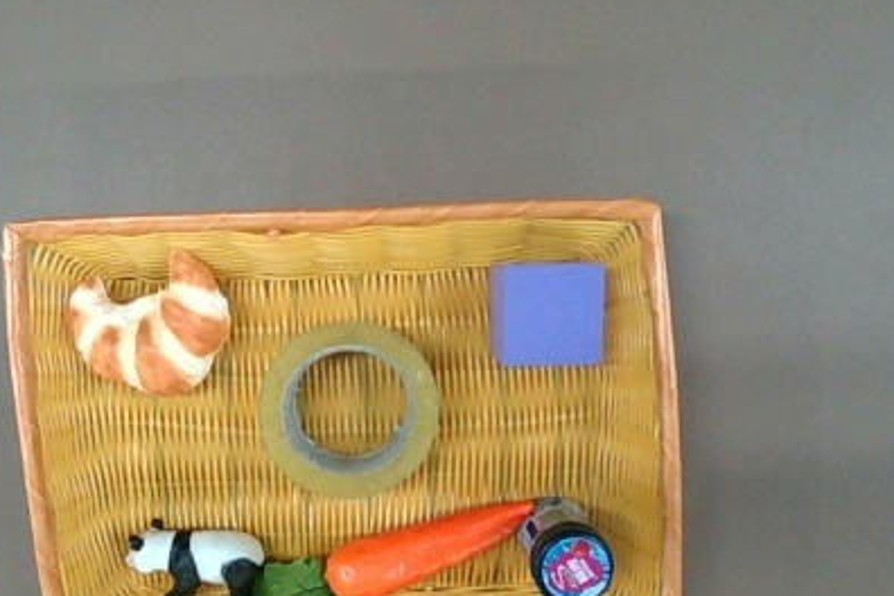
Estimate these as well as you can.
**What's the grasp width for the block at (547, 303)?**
The breadth of the block at (547, 303) is about 67 mm.

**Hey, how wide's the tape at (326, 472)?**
The breadth of the tape at (326, 472) is about 111 mm.

